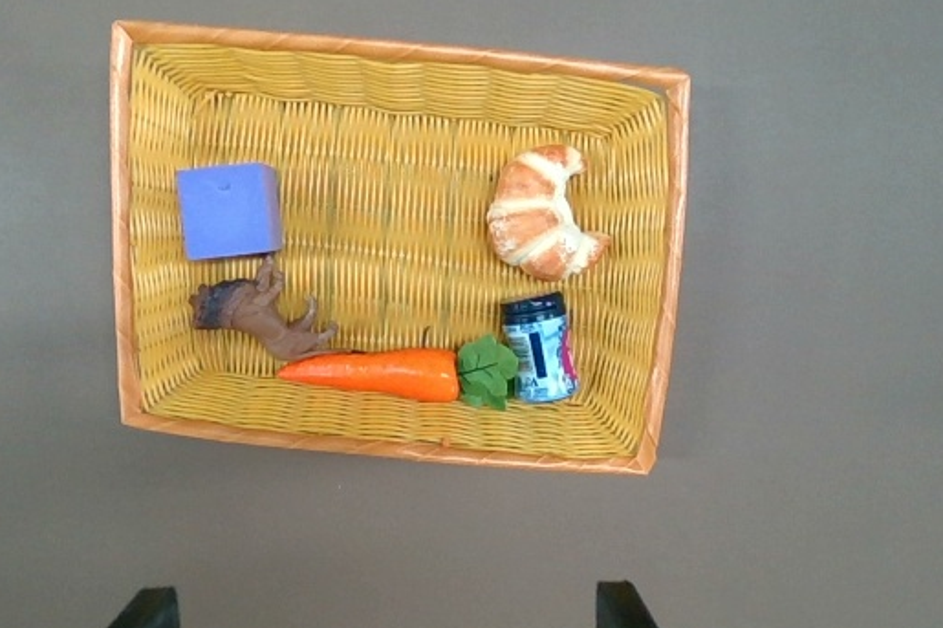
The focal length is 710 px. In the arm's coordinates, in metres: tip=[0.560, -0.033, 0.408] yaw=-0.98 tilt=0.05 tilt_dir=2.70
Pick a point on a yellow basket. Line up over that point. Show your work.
Yellow basket: pixel (387, 140)
Spot straight below the gripper: (440, 340)
Offset right in the image: about -0.038 m
Offset up in the image: about 0.155 m
Image right, in the arm's axes = (cos(yaw), sin(yaw)) = (cos(-0.98), sin(-0.98)) = (0.557, -0.830)
Image up, in the arm's axes = (-sin(yaw), cos(yaw)) = (0.830, 0.557)
Move = offset right * image right + offset up * image up = -0.038 * (0.557, -0.830) + 0.155 * (0.830, 0.557) = (0.107, 0.118) m
Target = tip + move = (0.560, -0.033) + (0.107, 0.118) = (0.667, 0.085) m
Distance to move = sqrt(0.107^2 + 0.118^2) = 0.159 m
Already lined up (within 0.02 m)? 0.159 >= 0.02, so no
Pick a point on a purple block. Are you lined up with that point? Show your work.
Purple block: pixel (227, 200)
Spot straight below the gripper: (440, 340)
Offset right in the image: about -0.144 m
Offset up in the image: about 0.109 m
Image right, in the arm's axes = (cos(yaw), sin(yaw)) = (cos(-0.98), sin(-0.98)) = (0.557, -0.830)
Image up, in the arm's axes = (-sin(yaw), cos(yaw)) = (0.830, 0.557)
Move = offset right * image right + offset up * image up = -0.144 * (0.557, -0.830) + 0.109 * (0.830, 0.557) = (0.010, 0.180) m
Target = tip + move = (0.560, -0.033) + (0.010, 0.180) = (0.570, 0.147) m
Distance to move = sqrt(0.010^2 + 0.180^2) = 0.180 m
Lined up (within 0.02 m)? 0.180 >= 0.02, so no
